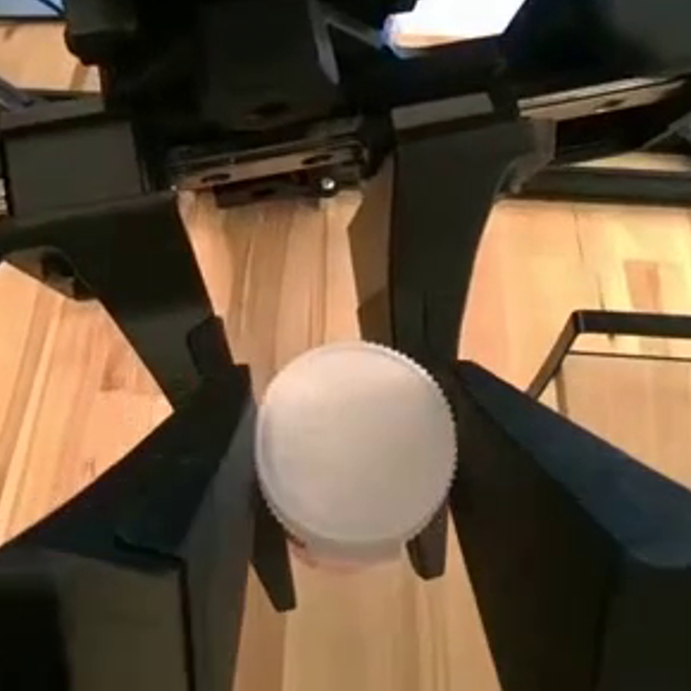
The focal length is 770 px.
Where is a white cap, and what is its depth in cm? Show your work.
Position in the image: (356, 439)
Edge pixels: (355, 341), (355, 565)
Span in pixels = 565 - 341 = 224 px
True span ~ 2.7 cm
Depth = focal length * true span / span in pixels = 770 * 2.7 / 224 = 9.3 cm
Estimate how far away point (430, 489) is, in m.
0.093
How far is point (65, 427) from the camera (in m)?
0.484
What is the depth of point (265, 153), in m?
0.134
